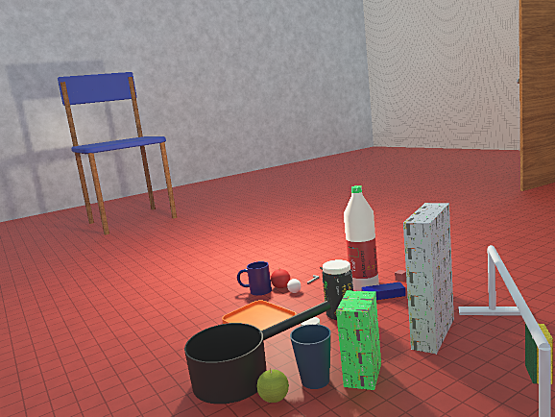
camera to the jar at (336, 283) distance pls
A rough figure will do.
Answer:
124 centimetres.
Tell me the distance from the viewpoint to the block at (387, 290). A rough figure will do.
Answer:
136 centimetres.
Give me the depth of the mug at (257, 278). A rough figure will do.
Answer:
148 centimetres.
what is distance of the tray at (258, 314) to the camera
A rough figure will do.
Answer:
136 centimetres.
